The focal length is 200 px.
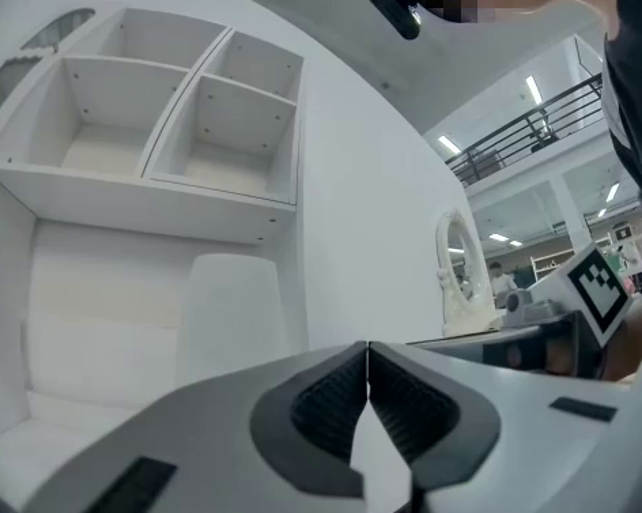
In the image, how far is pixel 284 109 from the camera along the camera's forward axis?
18.07 inches

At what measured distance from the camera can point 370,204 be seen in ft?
2.798

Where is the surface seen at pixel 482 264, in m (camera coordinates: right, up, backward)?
(1.193, -0.084, -1.235)

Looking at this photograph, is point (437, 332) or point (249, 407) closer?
point (249, 407)

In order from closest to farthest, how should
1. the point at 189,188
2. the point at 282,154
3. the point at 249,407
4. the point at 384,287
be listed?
the point at 249,407 < the point at 189,188 < the point at 282,154 < the point at 384,287

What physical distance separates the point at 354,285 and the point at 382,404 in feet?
2.041

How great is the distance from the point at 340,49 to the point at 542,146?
14.950 feet

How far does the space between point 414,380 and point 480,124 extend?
5898 mm

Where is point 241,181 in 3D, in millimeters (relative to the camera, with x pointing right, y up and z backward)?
(-245, 219, -591)

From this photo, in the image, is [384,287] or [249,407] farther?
[384,287]

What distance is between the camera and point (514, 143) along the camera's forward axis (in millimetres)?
2445

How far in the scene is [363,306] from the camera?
701 millimetres

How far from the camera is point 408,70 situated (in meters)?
3.340

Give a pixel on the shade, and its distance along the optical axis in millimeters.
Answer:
[234,308], 218 millimeters

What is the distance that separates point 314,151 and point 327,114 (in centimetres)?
28.6

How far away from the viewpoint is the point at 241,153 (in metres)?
0.603

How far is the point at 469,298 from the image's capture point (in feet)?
3.542

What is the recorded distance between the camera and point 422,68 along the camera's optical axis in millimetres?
3204
